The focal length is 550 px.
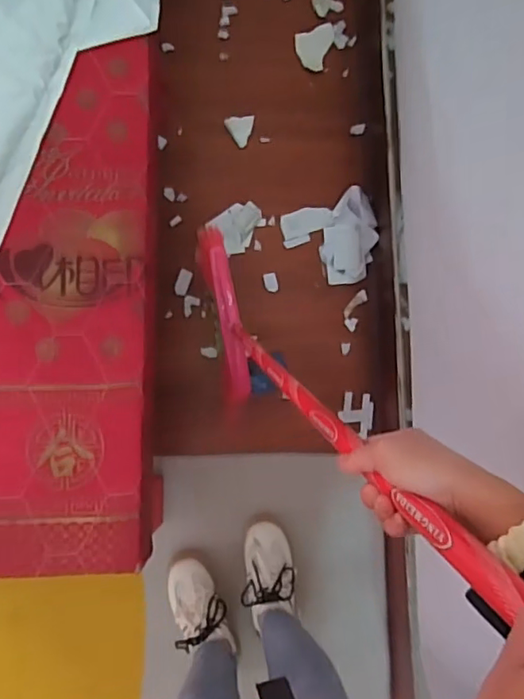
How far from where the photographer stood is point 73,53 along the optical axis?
0.862 m

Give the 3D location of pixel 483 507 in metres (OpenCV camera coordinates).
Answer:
(0.135, 0.096, 0.337)

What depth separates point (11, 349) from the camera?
0.791 m

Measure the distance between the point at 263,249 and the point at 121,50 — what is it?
471 mm

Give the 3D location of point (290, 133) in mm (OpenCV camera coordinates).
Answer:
(63, -487, 1240)

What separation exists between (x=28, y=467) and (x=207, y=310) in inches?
19.76

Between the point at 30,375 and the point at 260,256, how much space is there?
0.579 meters

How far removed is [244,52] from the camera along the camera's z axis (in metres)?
1.261

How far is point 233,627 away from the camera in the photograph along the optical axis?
108.9 cm

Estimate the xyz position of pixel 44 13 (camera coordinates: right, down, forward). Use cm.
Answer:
(-32.4, -50.1, 82.4)

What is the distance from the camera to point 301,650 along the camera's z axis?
2.648ft

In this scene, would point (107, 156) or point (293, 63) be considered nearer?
point (107, 156)

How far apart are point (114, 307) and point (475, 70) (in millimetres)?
546

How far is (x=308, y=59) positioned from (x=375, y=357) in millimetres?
695

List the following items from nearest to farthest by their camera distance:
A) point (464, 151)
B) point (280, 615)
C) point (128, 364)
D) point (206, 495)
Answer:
point (464, 151) < point (128, 364) < point (280, 615) < point (206, 495)

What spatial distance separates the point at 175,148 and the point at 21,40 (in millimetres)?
425

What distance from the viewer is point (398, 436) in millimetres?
392

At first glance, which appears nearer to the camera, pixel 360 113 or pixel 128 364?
pixel 128 364

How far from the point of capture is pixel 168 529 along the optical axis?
3.703 ft

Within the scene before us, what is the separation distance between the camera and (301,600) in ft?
3.757

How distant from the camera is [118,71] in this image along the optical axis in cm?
86.6

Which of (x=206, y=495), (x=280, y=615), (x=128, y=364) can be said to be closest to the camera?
(x=128, y=364)

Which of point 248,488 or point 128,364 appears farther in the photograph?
point 248,488
